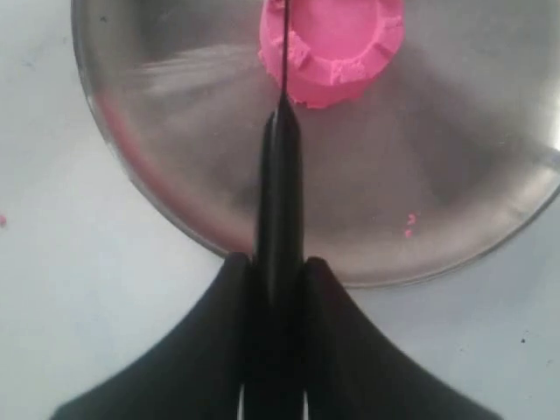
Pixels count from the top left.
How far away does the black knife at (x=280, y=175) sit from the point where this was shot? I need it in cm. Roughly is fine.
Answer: 12
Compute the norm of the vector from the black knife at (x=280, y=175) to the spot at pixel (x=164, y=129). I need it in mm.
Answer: 110
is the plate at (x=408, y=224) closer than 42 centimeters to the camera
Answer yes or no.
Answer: Yes
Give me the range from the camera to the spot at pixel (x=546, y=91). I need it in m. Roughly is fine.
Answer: 0.22
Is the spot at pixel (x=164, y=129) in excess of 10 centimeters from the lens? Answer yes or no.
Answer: Yes
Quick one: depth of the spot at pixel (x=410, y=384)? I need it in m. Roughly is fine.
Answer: 0.07
